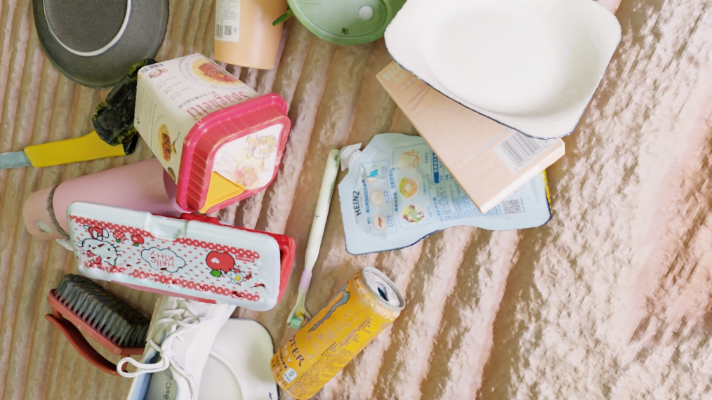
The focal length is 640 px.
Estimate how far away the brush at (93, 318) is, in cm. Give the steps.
Edges: (48, 292), (140, 353)
True size across the line of sight: about 12.6 cm
Size in pixels = sqrt((140 - 48)^2 + (353 - 292)^2) = 110 px
Distance = focal length * true size / size in pixels = 640 * 12.6 / 110 = 73.3 cm
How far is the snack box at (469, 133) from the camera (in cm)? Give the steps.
Edges: (390, 62), (501, 201)
True size across the line of sight: about 15.2 cm
Size in pixels = sqrt((501 - 390)^2 + (201 - 62)^2) = 178 px
Distance = focal length * true size / size in pixels = 640 * 15.2 / 178 = 54.7 cm
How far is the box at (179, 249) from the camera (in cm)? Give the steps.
Edges: (67, 231), (291, 270)
True size across the line of sight: about 20.9 cm
Size in pixels = sqrt((291 - 67)^2 + (270 - 231)^2) = 227 px
Distance = focal length * true size / size in pixels = 640 * 20.9 / 227 = 58.9 cm
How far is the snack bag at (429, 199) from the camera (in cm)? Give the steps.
Edges: (340, 204), (544, 173)
True size across the line of sight: about 18.9 cm
Size in pixels = sqrt((544 - 340)^2 + (204 - 173)^2) = 206 px
Distance = focal length * true size / size in pixels = 640 * 18.9 / 206 = 58.7 cm
